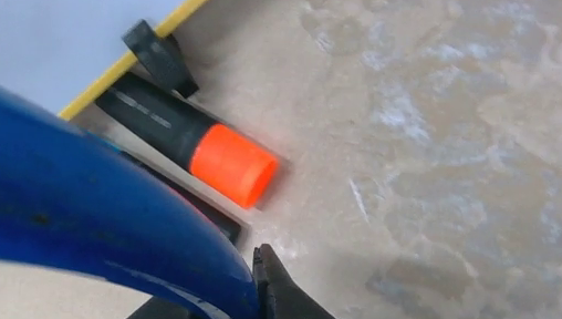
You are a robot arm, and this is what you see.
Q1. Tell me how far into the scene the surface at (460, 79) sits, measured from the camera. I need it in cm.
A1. Its depth is about 20.3 centimetres.

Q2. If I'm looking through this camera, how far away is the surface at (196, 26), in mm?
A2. About 246 millimetres from the camera.

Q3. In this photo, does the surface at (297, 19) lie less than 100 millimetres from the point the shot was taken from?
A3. no

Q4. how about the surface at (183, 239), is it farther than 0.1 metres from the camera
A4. no

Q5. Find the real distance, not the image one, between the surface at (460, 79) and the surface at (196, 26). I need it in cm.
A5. ~12.7 centimetres

